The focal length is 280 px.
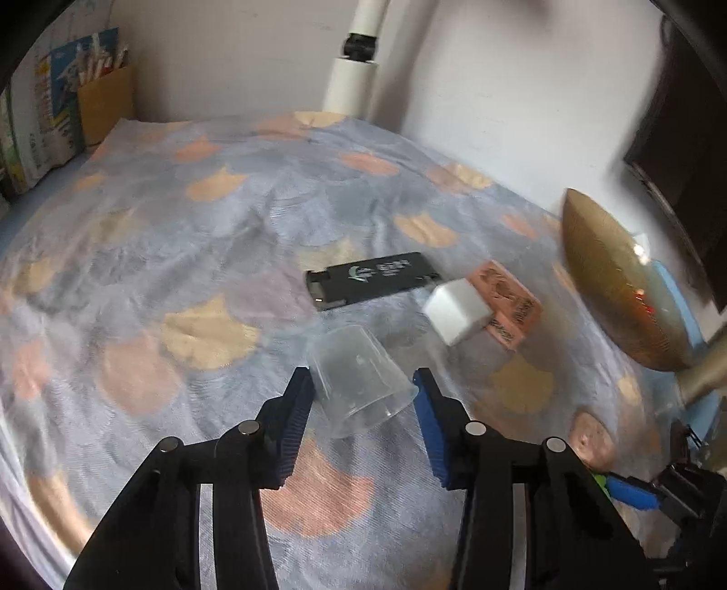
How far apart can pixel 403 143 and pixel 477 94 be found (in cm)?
14.4

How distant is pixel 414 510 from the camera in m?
0.10

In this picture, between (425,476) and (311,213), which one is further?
(311,213)

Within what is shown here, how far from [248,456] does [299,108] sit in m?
0.38

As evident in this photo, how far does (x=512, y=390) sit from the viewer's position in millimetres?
147

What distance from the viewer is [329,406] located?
10.8cm

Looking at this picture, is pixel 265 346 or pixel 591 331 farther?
pixel 591 331

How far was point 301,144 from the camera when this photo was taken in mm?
234

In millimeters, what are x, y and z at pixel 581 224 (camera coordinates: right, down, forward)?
(199, -71, 184)

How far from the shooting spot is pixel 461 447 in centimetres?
7.1

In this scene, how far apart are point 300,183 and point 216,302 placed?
0.12 meters

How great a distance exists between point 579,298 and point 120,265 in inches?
15.88

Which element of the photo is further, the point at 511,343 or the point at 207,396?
the point at 511,343

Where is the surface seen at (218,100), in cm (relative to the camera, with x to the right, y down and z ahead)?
(-19.8, -28.6, 27.7)

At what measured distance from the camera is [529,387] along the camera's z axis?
15.0 cm

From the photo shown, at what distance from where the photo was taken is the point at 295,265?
167 mm

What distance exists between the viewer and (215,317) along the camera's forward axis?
0.437 feet
